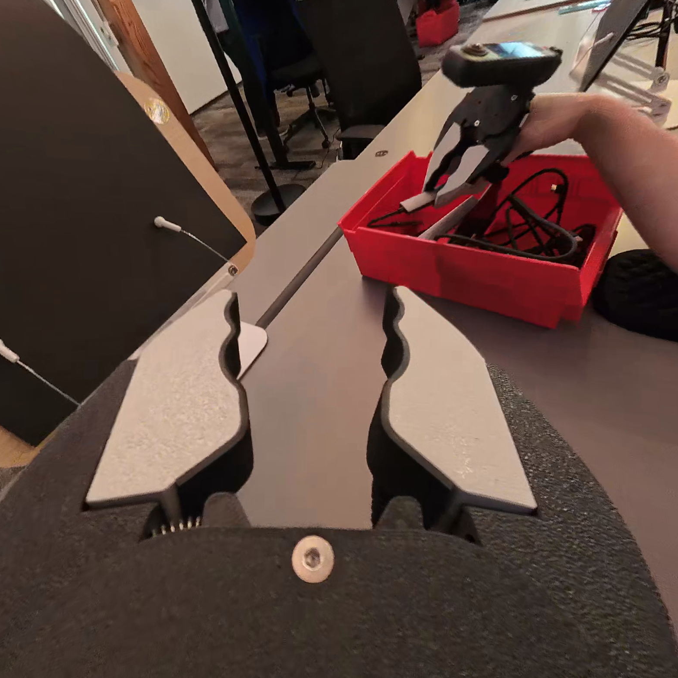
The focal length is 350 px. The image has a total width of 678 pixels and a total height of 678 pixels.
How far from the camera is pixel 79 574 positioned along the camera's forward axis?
51 millimetres

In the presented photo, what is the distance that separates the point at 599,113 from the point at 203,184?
43.1cm

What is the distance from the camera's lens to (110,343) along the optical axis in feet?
1.031

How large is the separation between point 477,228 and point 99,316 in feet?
1.574

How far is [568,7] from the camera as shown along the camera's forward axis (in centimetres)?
126.0

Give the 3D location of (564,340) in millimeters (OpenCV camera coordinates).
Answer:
(245, -2, 403)

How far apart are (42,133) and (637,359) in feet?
1.966

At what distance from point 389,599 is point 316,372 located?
0.401m

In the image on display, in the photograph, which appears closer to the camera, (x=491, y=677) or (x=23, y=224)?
(x=491, y=677)

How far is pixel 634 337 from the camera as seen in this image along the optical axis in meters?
0.389

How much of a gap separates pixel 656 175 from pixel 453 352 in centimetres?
41.1

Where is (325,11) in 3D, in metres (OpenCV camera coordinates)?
(-0.052, -1.138, 1.118)

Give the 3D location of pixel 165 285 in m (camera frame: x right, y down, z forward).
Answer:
(-0.182, -0.058, 0.348)

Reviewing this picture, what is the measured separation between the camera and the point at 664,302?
15.15 inches

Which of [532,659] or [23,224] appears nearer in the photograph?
[532,659]

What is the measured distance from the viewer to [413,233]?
1.903ft

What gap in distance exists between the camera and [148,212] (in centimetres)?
33.5

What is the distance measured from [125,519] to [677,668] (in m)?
0.078

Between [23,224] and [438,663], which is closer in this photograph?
[438,663]

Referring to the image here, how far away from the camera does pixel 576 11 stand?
3.964ft

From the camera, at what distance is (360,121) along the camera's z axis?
1.301m
